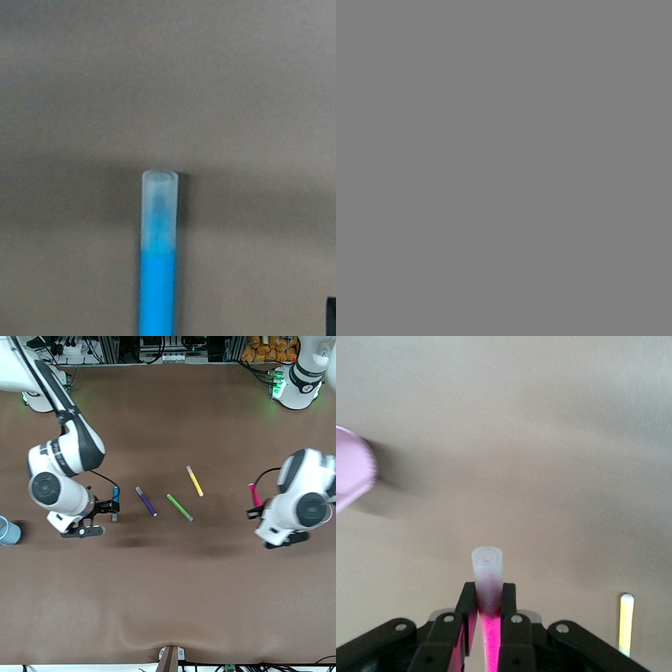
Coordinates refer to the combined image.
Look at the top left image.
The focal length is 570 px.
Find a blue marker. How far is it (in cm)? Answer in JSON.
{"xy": [156, 298], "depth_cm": 25.1}
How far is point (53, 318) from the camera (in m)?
0.273
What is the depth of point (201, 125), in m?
0.239
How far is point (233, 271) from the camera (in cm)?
25.6
